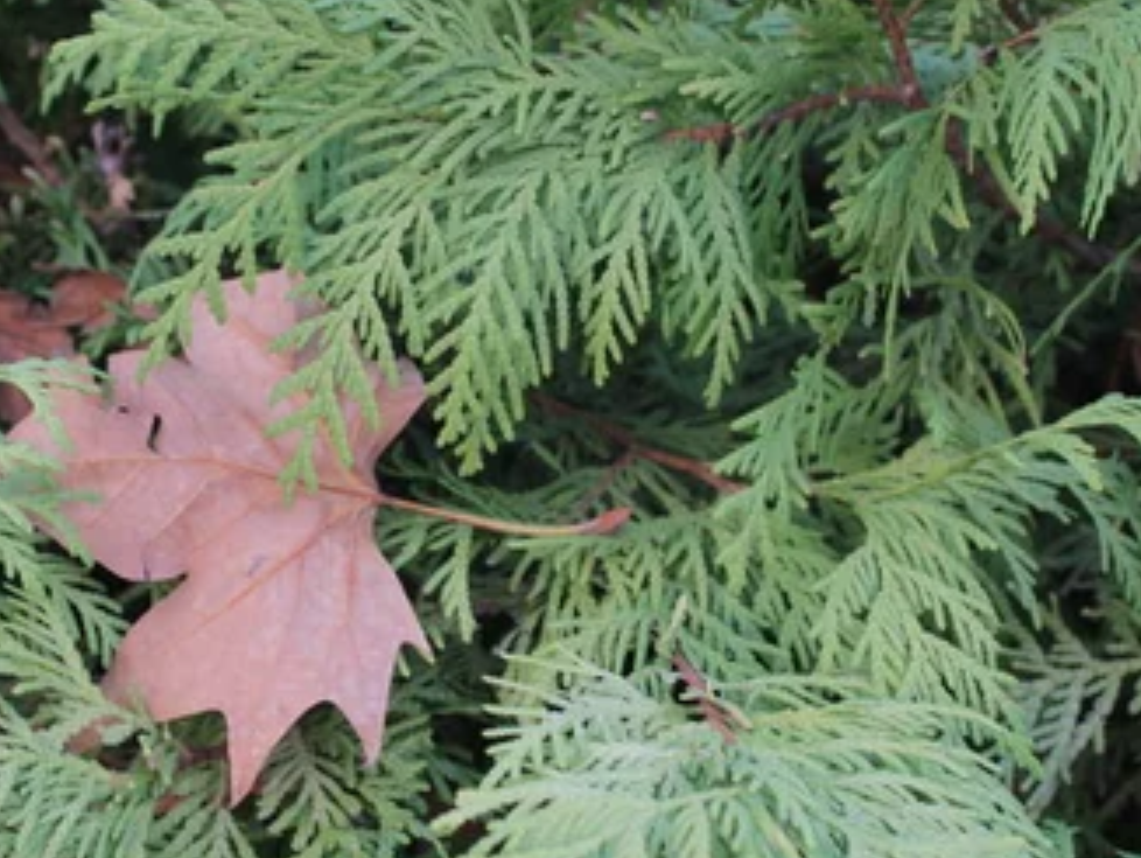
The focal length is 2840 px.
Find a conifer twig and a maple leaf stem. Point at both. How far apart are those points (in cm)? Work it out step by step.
Conifer twig: pixel (642, 446), depth ≈ 82.3 cm
Maple leaf stem: pixel (512, 527), depth ≈ 77.4 cm
Difference across the image ≈ 4.6 cm
Depth difference = 82.3 - 77.4 = 4.9 cm
Straight-line distance = sqrt(difference across the image^2 + depth difference^2) = sqrt(4.6^2 + 4.9^2) = 6.7 cm
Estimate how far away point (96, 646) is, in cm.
76.5
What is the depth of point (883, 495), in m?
0.76
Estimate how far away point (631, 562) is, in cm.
77.1
